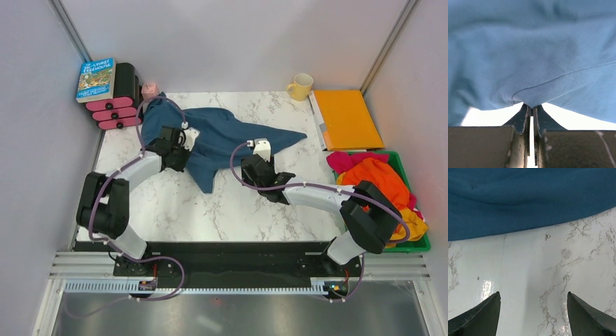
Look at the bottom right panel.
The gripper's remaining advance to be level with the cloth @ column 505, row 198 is 0.12 m.
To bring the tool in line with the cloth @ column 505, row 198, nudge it left.
